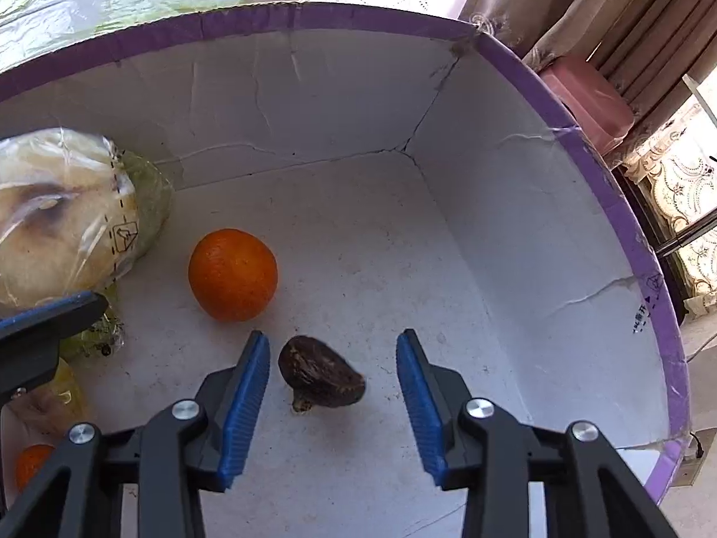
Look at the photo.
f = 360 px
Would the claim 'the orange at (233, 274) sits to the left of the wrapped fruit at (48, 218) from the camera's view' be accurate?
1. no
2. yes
1

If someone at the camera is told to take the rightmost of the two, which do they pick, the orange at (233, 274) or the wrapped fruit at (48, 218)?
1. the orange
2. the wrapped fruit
1

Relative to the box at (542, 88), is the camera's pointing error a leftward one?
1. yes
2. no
1

